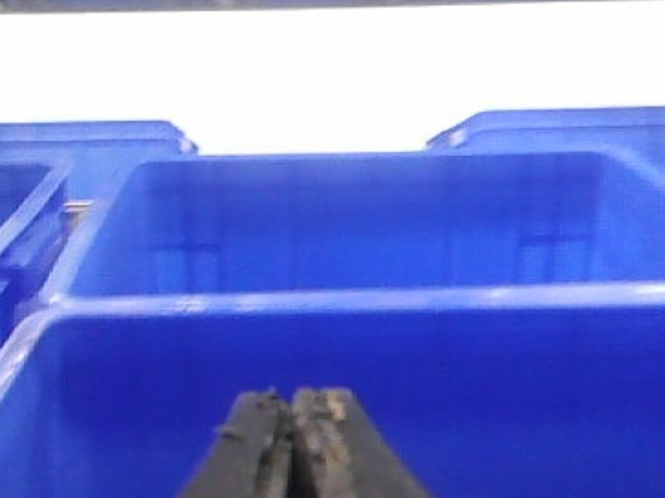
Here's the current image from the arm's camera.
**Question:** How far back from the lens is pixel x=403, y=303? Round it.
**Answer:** approx. 0.47 m

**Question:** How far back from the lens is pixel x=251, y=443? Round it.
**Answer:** approx. 0.11 m

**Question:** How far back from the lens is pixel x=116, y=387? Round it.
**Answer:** approx. 0.47 m

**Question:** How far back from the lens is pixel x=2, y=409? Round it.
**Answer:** approx. 0.38 m

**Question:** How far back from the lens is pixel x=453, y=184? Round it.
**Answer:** approx. 0.78 m

